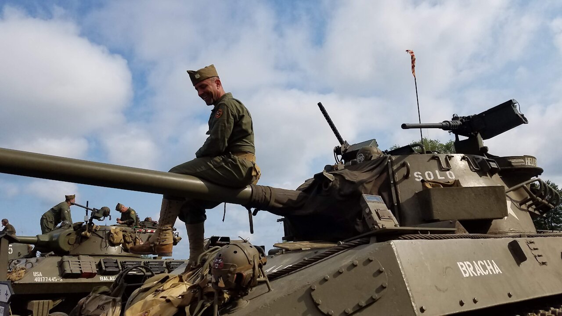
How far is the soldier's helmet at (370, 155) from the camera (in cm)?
673.8
